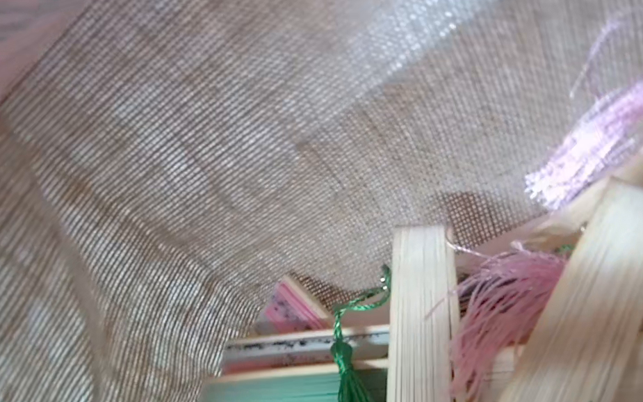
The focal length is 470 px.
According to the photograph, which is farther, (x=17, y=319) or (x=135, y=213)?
(x=135, y=213)

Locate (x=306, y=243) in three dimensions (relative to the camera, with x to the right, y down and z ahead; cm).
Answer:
(-0.6, 2.1, 23.8)

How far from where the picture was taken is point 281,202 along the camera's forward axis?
8.74 inches

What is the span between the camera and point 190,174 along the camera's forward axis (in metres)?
0.214

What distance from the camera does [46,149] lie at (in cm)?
19.5

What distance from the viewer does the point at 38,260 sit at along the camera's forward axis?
0.188 m

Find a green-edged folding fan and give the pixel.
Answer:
(565, 330)

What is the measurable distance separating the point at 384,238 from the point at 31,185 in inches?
5.59

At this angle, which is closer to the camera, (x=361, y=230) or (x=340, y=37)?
(x=340, y=37)

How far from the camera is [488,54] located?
15.8 centimetres

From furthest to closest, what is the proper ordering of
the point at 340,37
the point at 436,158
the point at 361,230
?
the point at 361,230 > the point at 436,158 > the point at 340,37

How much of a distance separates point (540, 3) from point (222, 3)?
100mm

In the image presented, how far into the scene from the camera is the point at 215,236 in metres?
0.234

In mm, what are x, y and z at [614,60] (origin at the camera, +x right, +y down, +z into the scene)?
(101, -45, 150)

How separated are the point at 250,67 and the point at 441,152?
79 millimetres

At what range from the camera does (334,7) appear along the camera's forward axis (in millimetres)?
157

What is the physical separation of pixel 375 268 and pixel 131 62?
5.35 inches

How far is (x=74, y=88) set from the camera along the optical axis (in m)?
0.186
